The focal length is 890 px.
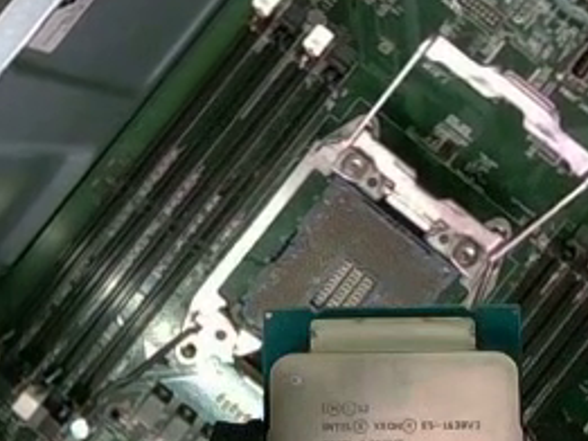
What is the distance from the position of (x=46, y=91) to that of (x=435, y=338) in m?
0.112

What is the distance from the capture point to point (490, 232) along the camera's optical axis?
11.09 inches

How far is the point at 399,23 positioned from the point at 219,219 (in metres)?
0.089

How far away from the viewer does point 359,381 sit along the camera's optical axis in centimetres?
15.1

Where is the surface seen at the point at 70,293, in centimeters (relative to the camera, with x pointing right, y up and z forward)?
(-7.3, -2.3, 30.2)

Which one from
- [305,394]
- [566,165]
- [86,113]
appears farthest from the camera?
[566,165]

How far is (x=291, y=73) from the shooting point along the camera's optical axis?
11.57 inches

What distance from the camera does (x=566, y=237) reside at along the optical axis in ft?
0.964

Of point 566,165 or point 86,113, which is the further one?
point 566,165

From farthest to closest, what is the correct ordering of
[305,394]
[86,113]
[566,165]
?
[566,165]
[86,113]
[305,394]

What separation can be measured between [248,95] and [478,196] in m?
0.083

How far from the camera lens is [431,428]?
151 mm

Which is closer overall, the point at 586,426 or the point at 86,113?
the point at 86,113

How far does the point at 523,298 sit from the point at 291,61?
0.357 feet

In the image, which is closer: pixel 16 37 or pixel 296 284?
pixel 16 37

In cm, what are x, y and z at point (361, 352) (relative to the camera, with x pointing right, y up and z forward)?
(1.2, -2.2, 15.6)

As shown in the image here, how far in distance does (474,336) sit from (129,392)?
17.4 centimetres

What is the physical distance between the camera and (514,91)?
0.290m

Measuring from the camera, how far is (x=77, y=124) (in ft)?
0.849

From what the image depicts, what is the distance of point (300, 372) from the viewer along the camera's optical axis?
5.96 inches

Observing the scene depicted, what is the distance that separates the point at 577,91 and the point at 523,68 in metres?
0.020

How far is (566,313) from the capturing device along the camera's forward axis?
292mm

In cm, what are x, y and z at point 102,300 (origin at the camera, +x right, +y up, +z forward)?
(-6.3, -2.6, 30.4)
